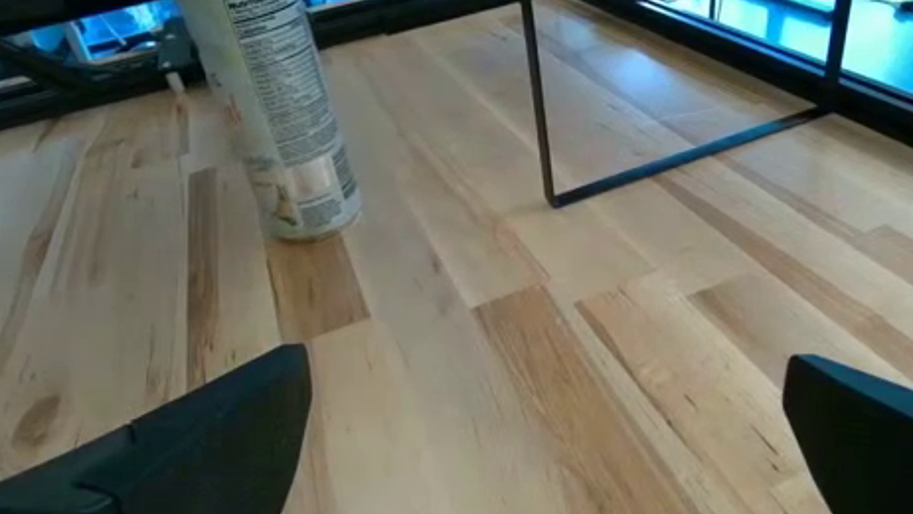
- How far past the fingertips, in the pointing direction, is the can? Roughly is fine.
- 9 inches
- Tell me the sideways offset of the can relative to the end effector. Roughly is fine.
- 5 inches to the left
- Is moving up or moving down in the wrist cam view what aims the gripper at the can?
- up
